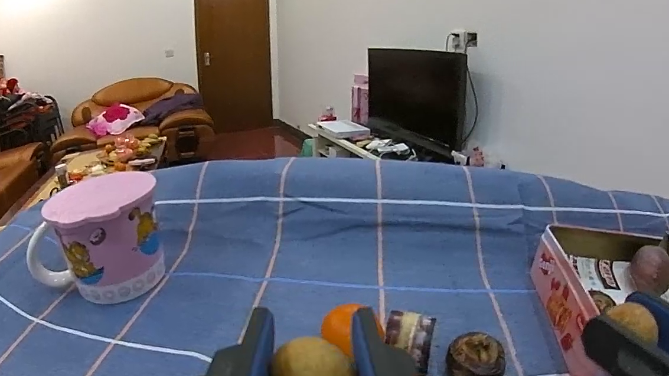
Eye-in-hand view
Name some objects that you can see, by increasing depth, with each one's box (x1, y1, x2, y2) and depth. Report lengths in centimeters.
orange fruit: [321, 303, 384, 359]; 20.4 cm
pink mug: [27, 172, 165, 304]; 23.0 cm
black television: [368, 48, 470, 151]; 167.2 cm
pink floral pillow: [86, 104, 144, 137]; 291.2 cm
brown leather sofa: [51, 77, 214, 164]; 301.0 cm

